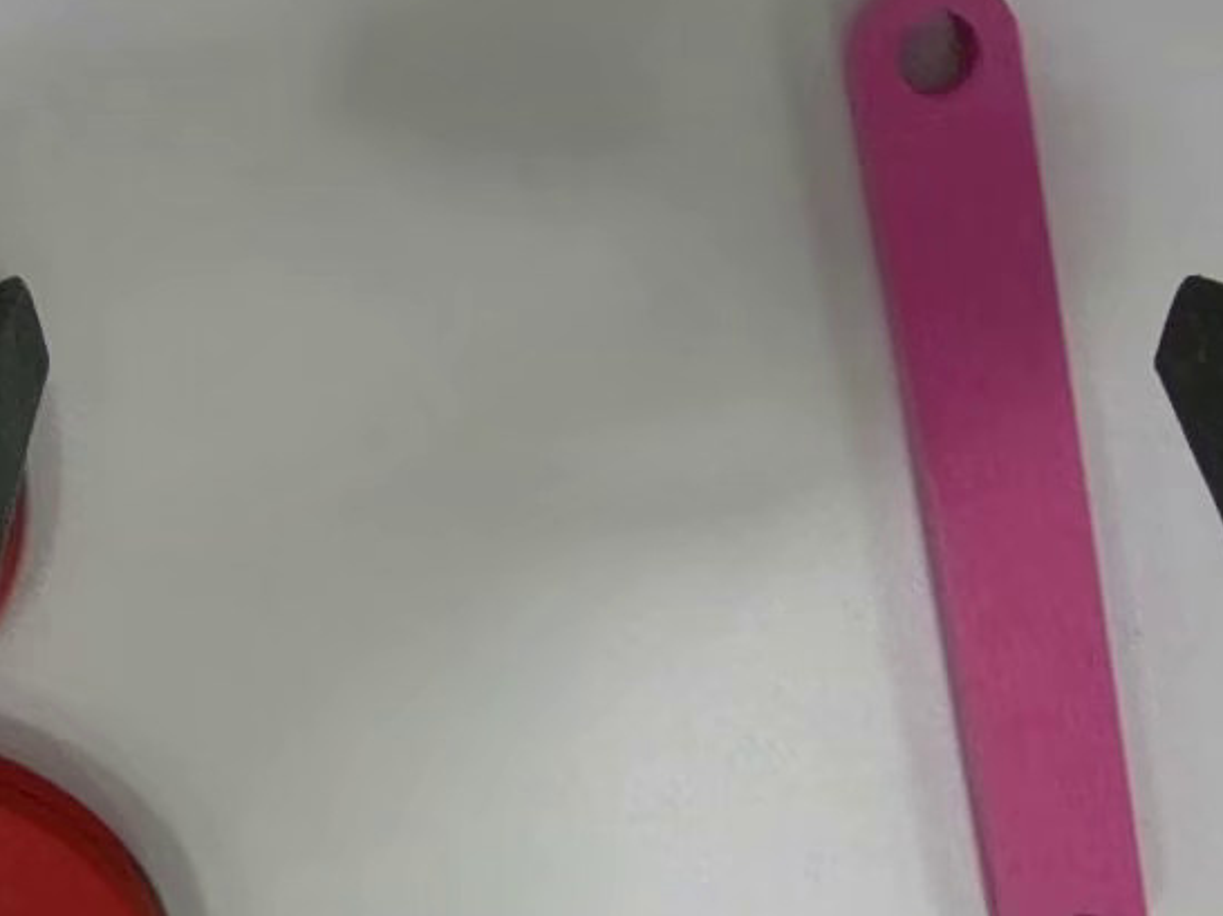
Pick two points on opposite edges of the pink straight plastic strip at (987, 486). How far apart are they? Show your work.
Real size: about 1.9 cm
Edges: (919, 498), (1083, 471)
Apparent size = sqrt((1083 - 919)^2 + (498 - 471)^2) = 166 px
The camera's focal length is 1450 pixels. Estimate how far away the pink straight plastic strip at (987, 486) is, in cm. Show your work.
Depth = focal length * real size / apparent size = 1450 * 1.9 / 166 = 16.6 cm
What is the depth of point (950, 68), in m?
0.158
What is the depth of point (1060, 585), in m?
0.170
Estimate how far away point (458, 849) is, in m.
0.186
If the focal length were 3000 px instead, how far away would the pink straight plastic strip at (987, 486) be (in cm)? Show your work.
Depth = focal length * real size / apparent size = 3000 * 1.9 / 166 = 34.3 cm
